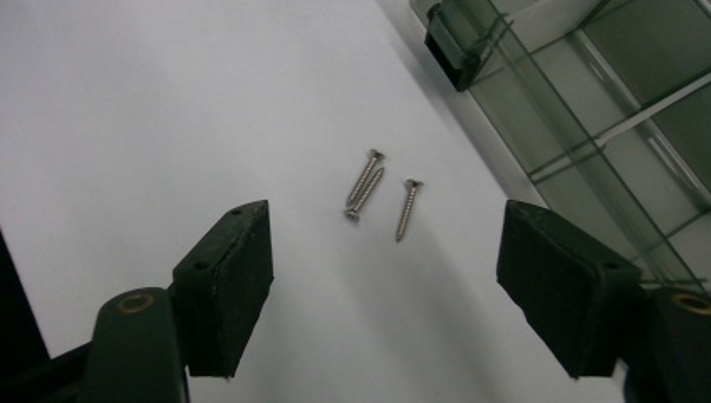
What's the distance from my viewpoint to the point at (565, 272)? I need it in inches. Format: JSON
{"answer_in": 2.9}

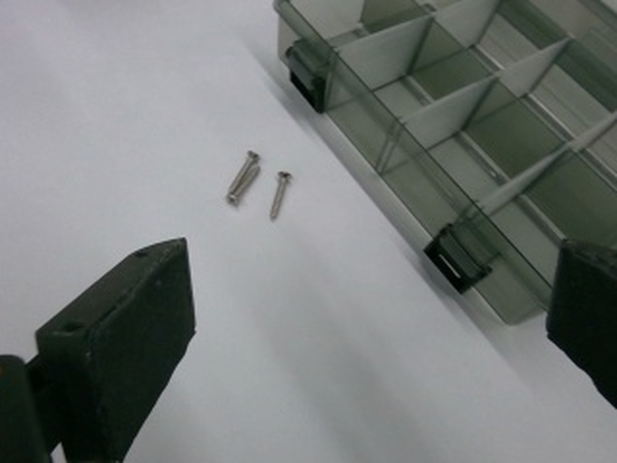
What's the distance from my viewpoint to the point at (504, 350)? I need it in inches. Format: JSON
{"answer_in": 7.0}

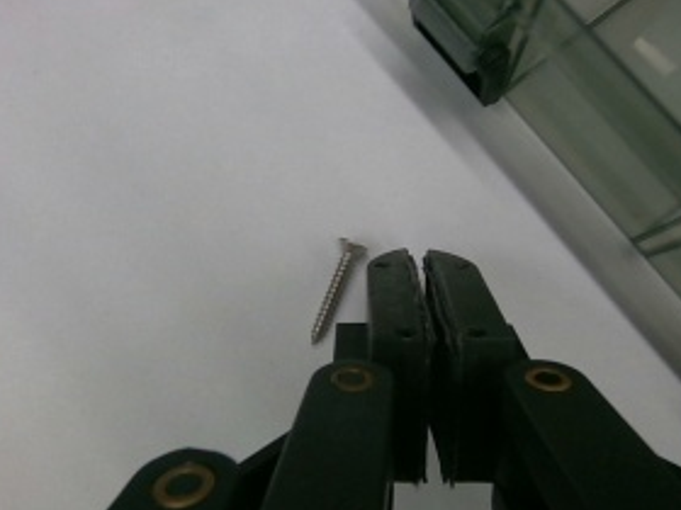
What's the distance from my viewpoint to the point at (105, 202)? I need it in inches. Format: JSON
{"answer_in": 5.1}

